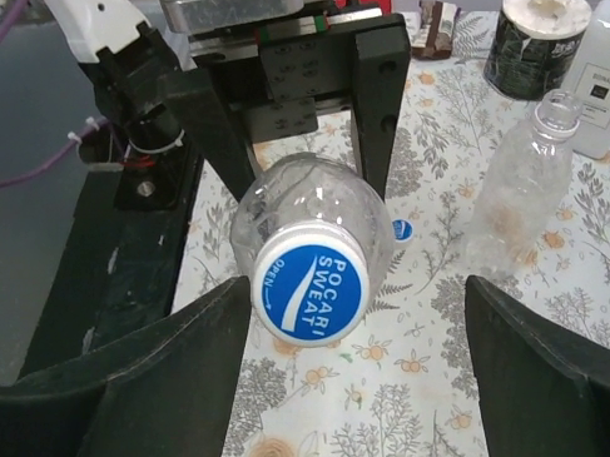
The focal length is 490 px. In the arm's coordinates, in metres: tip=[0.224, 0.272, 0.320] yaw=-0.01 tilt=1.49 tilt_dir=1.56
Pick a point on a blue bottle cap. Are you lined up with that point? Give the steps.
Blue bottle cap: pixel (312, 276)
Spot straight below the gripper: (356, 287)
Error right in the image ~ -0.011 m
Error up in the image ~ -0.011 m, after correcting for the viewing angle (in raw pixels, the point is above the landing spot)
Image right, in the arm's axes = (cos(yaw), sin(yaw)) = (cos(-0.01), sin(-0.01)) = (1.000, -0.010)
Image up, in the arm's axes = (-sin(yaw), cos(yaw)) = (0.010, 1.000)
Move = error right * image right + error up * image up = -0.011 * (1.000, -0.010) + (-0.011) * (0.010, 1.000) = (-0.011, -0.011) m
Target = tip + move = (0.224, 0.272) + (-0.011, -0.011) = (0.213, 0.261) m
Length of the move = sqrt((-0.011)**2 + (-0.011)**2) = 0.016 m
Lined up (within 0.02 m)? 0.016 < 0.02, so yes
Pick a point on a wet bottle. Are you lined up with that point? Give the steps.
Wet bottle: pixel (529, 175)
Spot straight below the gripper: (356, 287)
Error right in the image ~ 0.124 m
Error up in the image ~ 0.166 m
Image right, in the arm's axes = (cos(yaw), sin(yaw)) = (cos(-0.01), sin(-0.01)) = (1.000, -0.010)
Image up, in the arm's axes = (-sin(yaw), cos(yaw)) = (0.010, 1.000)
Move = error right * image right + error up * image up = 0.124 * (1.000, -0.010) + 0.166 * (0.010, 1.000) = (0.126, 0.165) m
Target = tip + move = (0.224, 0.272) + (0.126, 0.165) = (0.350, 0.437) m
Length of the move = sqrt(0.126**2 + 0.165**2) = 0.208 m
Lined up (within 0.02 m)? 0.208 >= 0.02, so no
